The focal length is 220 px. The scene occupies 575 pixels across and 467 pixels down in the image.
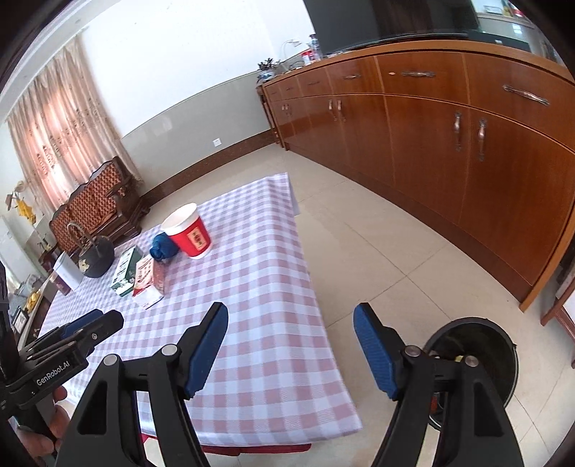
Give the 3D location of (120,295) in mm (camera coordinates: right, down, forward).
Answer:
(-358, 102, 359)

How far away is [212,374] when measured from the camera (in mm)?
197

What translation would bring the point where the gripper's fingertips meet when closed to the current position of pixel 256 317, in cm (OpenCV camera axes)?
(-3.9, 4.2, 10.8)

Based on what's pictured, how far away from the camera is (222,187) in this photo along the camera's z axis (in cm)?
190.4

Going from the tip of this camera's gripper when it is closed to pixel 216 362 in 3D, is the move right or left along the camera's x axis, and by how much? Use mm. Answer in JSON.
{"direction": "left", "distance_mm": 81}

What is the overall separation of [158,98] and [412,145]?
256.3cm

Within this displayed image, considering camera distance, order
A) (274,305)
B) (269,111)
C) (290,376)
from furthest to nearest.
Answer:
(269,111) → (274,305) → (290,376)

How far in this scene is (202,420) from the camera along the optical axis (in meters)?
0.157

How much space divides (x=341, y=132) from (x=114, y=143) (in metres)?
2.475

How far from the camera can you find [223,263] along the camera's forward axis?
330 millimetres

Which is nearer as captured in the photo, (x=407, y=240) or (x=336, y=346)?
(x=336, y=346)

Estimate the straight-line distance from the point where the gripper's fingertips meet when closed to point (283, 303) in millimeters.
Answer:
120

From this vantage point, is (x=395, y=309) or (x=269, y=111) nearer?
(x=395, y=309)

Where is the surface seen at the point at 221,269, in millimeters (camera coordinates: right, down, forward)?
(-102, 33, 321)

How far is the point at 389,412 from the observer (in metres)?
0.416

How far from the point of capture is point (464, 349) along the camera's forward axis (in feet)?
1.209

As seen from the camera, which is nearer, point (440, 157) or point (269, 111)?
point (440, 157)

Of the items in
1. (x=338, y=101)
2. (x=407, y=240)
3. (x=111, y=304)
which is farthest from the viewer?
(x=338, y=101)

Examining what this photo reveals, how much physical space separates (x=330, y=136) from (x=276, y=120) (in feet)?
3.244

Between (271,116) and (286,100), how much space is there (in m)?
0.647

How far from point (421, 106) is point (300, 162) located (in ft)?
4.333

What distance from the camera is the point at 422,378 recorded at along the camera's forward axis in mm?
56

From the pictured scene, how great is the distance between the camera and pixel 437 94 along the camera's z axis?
0.442 metres

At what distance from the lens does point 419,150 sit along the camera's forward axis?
0.666 metres

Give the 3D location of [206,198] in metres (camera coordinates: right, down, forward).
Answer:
(-0.738, -0.435, 1.833)

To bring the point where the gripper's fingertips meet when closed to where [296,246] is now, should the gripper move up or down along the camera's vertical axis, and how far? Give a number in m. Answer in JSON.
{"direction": "up", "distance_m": 0.037}

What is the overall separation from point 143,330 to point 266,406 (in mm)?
241
